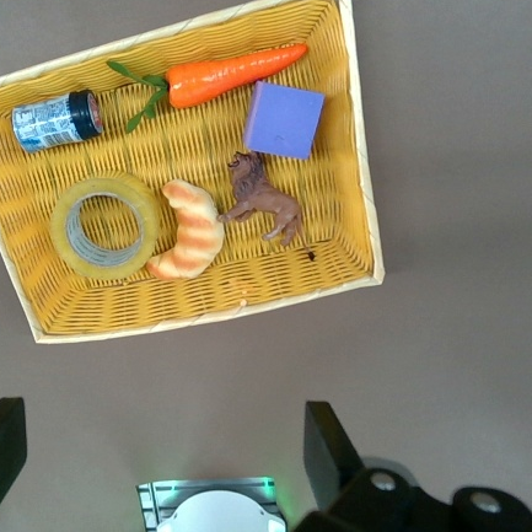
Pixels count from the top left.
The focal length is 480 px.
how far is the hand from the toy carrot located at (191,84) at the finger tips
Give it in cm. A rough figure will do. The toy carrot located at (191,84) is 36 cm away.
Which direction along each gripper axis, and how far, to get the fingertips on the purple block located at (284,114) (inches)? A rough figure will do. Using the gripper's own axes, the move from the fingertips to the purple block located at (284,114) is 4 in to the right, 6 in up and 12 in forward.
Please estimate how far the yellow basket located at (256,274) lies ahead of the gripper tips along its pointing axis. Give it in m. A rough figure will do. Around 0.37 m to go.
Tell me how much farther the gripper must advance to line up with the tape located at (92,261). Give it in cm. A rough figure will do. It's 35 cm.
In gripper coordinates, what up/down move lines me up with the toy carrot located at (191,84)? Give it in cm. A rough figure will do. The up/down offset of the toy carrot located at (191,84) from the tool axis, in the gripper's frame, is 17 cm up.
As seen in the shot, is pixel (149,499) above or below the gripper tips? In the shot, pixel (149,499) is below the gripper tips.
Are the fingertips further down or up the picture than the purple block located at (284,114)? In the picture, the fingertips appear further down.
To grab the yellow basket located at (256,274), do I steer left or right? Looks like right.
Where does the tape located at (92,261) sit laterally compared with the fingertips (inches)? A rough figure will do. 4 in to the left to line up with the tape located at (92,261).
